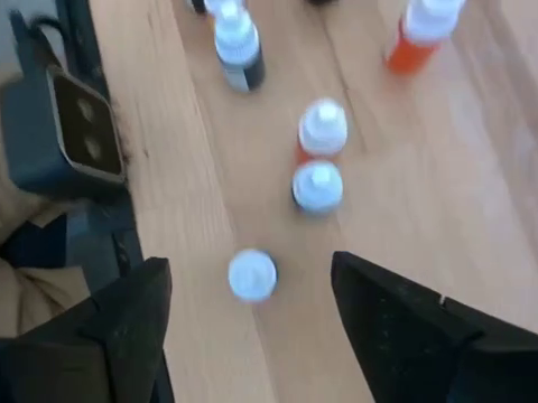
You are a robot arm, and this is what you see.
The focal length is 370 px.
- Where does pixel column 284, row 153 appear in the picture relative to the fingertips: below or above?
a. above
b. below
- a
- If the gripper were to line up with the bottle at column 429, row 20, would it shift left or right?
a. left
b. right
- b
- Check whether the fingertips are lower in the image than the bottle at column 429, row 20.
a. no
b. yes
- b
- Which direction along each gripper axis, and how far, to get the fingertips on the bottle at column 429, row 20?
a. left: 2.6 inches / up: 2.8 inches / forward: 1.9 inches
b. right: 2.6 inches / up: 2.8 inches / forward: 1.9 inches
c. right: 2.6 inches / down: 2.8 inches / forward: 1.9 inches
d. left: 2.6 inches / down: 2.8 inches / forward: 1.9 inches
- b
